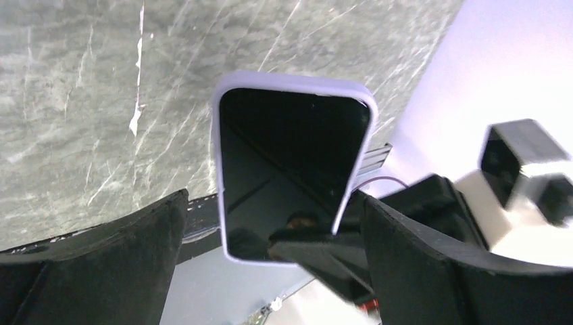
The axial distance from the jaws to the lavender case @ (290,80) is 23 mm.
Relative to the camera, the phone @ (290,156) sits at a depth of 144 mm.
